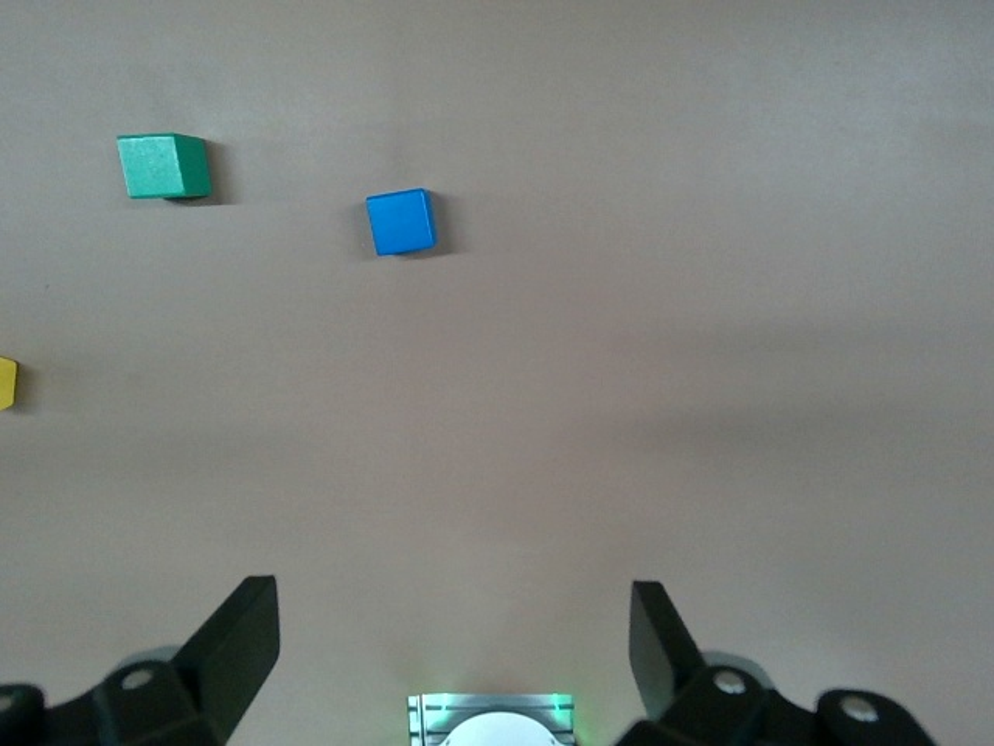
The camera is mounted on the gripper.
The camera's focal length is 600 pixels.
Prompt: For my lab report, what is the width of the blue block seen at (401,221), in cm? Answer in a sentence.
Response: The true width of the blue block seen at (401,221) is 5.3 cm.

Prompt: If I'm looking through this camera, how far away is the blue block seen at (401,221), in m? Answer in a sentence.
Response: The range from the camera to the blue block seen at (401,221) is 0.508 m.

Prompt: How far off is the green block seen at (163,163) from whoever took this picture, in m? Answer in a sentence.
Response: In camera coordinates, the green block seen at (163,163) has a depth of 0.493 m.

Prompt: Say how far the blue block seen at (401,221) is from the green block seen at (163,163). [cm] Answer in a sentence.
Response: A string stretched from the blue block seen at (401,221) to the green block seen at (163,163) would measure 20.0 cm.

